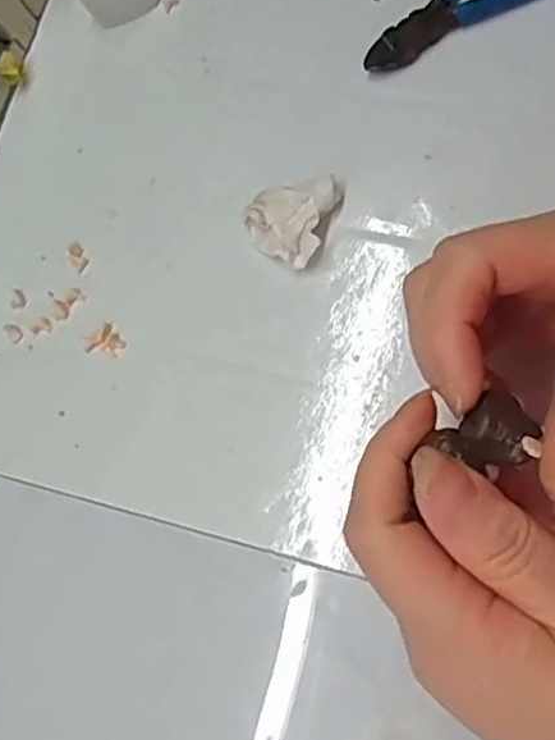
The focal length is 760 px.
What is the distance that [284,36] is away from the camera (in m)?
0.35

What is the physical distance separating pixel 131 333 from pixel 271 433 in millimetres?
75

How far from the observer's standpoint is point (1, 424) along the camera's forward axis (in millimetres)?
330

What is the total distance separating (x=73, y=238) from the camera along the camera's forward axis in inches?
13.55

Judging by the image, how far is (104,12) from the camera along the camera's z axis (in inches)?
14.37

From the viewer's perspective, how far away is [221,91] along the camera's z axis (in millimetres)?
349

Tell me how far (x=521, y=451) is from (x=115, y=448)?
0.17 m

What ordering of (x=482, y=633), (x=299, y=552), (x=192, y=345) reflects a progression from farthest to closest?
1. (x=192, y=345)
2. (x=299, y=552)
3. (x=482, y=633)

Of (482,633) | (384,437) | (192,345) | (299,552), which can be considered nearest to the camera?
(482,633)

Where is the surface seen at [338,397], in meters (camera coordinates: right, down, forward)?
(0.024, 0.010, 0.297)

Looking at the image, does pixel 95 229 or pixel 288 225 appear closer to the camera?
pixel 288 225

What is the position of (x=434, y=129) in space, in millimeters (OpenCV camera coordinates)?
(68, -104, 316)

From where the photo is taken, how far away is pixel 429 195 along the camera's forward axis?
310 millimetres

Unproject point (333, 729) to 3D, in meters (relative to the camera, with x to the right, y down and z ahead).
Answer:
(0.019, 0.117, 0.267)

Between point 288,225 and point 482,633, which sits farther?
point 288,225

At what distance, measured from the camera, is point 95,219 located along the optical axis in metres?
0.34

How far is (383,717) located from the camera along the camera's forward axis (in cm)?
26.7

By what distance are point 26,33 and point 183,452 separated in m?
0.23

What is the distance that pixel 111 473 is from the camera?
31.3 cm

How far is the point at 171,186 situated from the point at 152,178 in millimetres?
10

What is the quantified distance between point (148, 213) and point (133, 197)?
0.039 ft

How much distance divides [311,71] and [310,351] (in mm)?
134

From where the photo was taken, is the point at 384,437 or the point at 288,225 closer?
the point at 384,437
